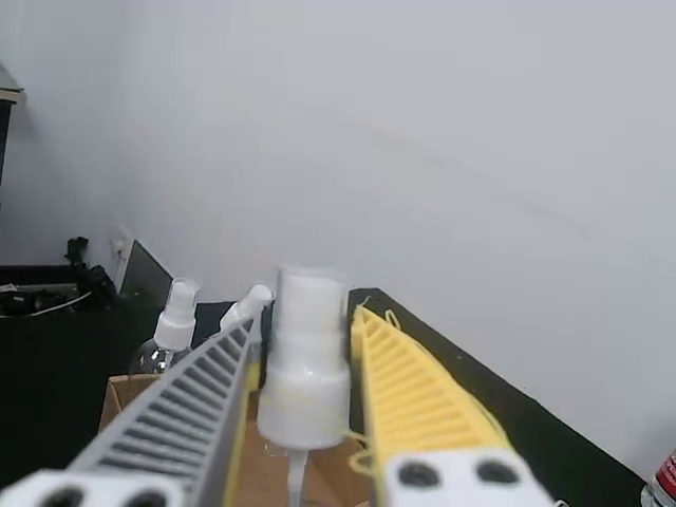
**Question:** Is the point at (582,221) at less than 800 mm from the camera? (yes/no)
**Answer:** yes

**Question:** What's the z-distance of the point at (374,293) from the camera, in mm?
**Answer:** 784 mm

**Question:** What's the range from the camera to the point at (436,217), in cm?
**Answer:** 70.6 cm

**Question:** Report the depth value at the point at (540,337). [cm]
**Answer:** 60.2 cm

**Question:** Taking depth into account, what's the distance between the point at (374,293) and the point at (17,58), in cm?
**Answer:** 123.7 cm

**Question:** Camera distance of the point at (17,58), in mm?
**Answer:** 1333 mm

